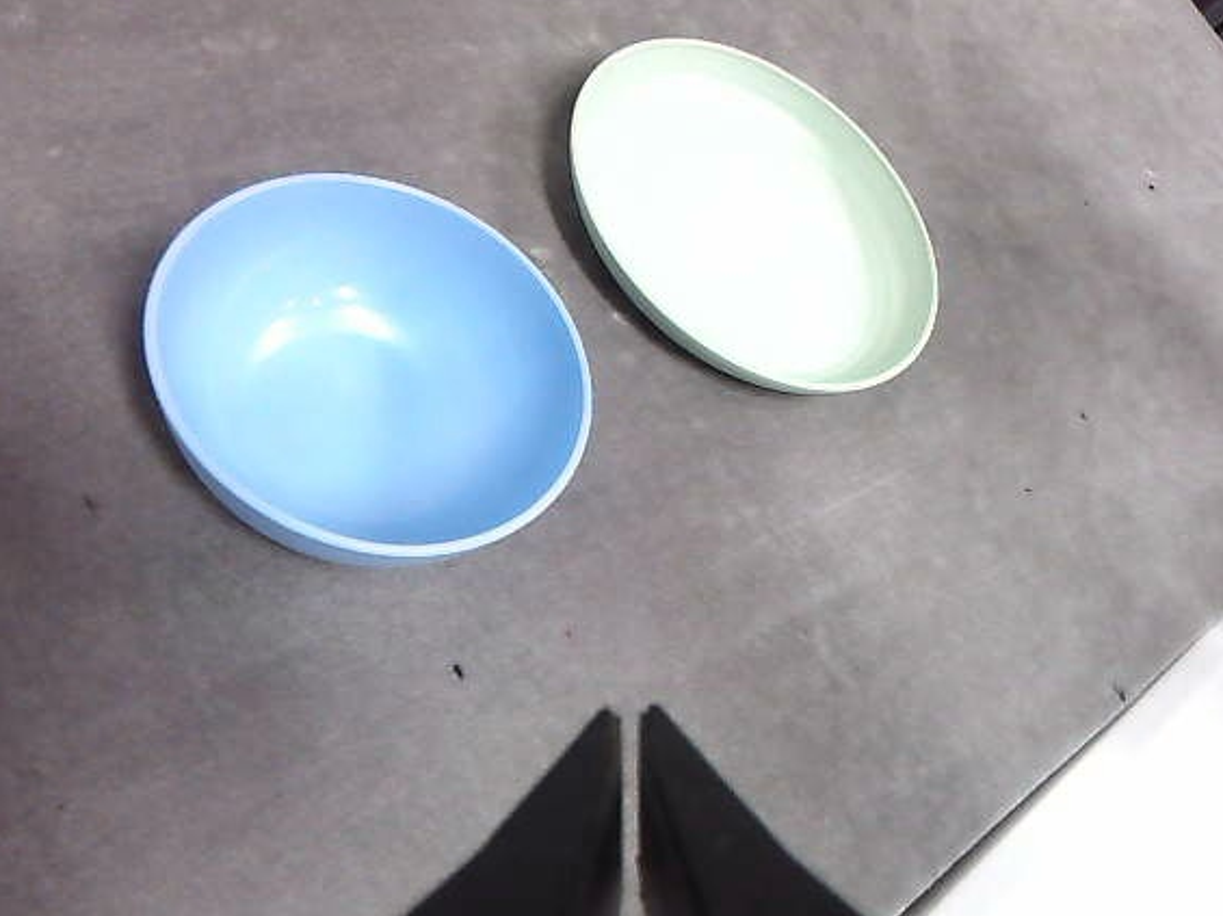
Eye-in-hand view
For the blue bowl, the width is 13.7 cm.
A straight line from the green plate at (752, 211) to the blue bowl at (369, 369) would be 23.3 cm long.
The camera is separated from the blue bowl by 35.0 cm.
